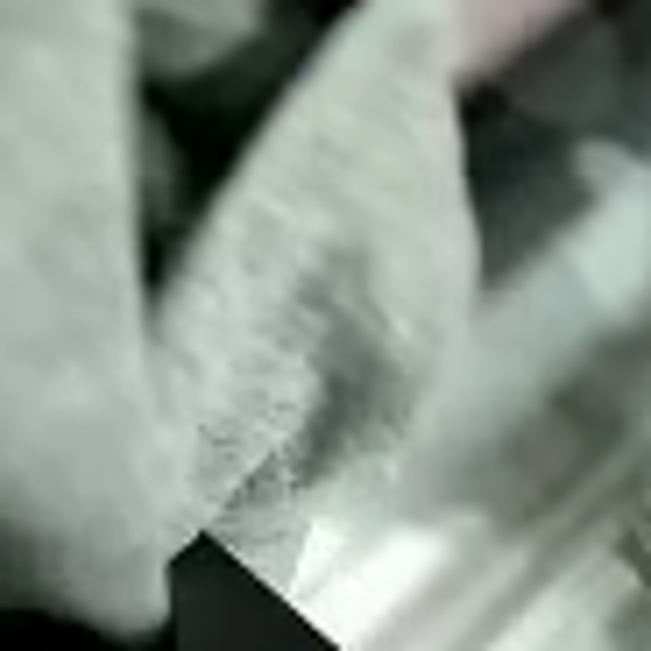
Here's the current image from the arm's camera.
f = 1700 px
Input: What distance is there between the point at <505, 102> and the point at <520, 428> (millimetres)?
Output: 93 millimetres
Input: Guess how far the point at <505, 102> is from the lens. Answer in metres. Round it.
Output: 0.29 metres
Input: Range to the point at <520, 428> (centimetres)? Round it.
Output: 36 centimetres
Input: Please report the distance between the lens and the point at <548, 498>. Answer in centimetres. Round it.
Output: 39 centimetres
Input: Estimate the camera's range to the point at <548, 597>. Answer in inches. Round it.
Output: 16 inches
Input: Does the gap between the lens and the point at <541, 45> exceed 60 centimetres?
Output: no
